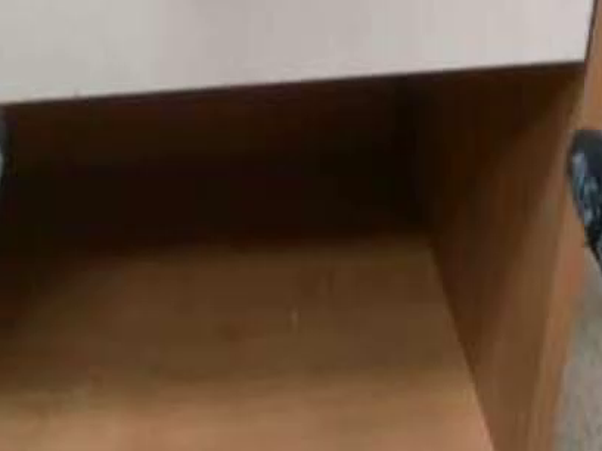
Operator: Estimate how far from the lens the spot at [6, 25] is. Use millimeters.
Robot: 255 millimeters
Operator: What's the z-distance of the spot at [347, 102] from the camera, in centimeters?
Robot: 61.7 centimeters
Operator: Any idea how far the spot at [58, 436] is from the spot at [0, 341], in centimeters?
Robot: 8.5 centimeters
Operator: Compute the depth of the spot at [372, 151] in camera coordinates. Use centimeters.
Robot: 62.7 centimeters
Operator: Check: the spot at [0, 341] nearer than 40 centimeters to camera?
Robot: no
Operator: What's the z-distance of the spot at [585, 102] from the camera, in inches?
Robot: 11.6 inches
